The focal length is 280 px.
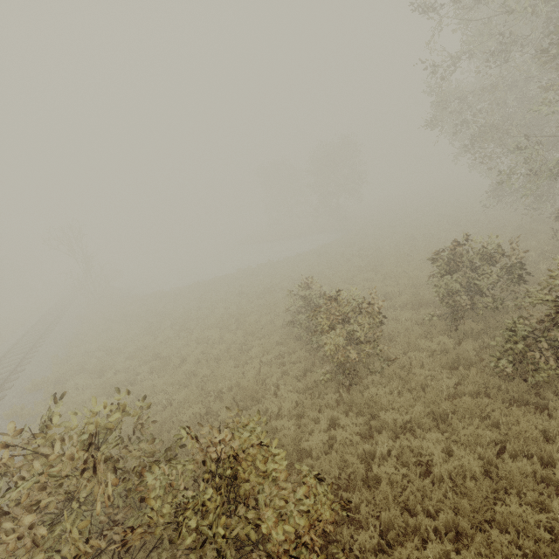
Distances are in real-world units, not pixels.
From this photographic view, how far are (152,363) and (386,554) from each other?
10.5 metres

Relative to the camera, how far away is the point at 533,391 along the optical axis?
6242 millimetres

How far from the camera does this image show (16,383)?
42.8ft

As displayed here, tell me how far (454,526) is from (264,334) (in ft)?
29.0

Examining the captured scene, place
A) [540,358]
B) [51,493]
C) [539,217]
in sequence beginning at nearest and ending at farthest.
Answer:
[51,493] < [540,358] < [539,217]

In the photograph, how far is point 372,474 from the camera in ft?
17.2

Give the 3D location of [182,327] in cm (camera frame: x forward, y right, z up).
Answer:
(1546, -539, -268)

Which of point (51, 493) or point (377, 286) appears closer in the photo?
point (51, 493)

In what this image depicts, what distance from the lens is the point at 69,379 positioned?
1301 centimetres

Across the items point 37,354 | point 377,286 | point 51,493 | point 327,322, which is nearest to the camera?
point 51,493

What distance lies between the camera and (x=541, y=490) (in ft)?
14.7

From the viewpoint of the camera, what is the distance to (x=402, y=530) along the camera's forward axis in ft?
14.8

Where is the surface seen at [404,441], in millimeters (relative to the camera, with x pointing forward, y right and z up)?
(5586, 2505, -3238)

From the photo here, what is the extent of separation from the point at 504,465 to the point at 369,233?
81.7ft

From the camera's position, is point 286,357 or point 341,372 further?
point 286,357

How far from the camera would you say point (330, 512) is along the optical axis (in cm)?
406

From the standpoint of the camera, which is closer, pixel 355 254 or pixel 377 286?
pixel 377 286

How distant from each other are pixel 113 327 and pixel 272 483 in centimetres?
1828

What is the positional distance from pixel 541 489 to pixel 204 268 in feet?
112

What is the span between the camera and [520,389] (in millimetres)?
6156
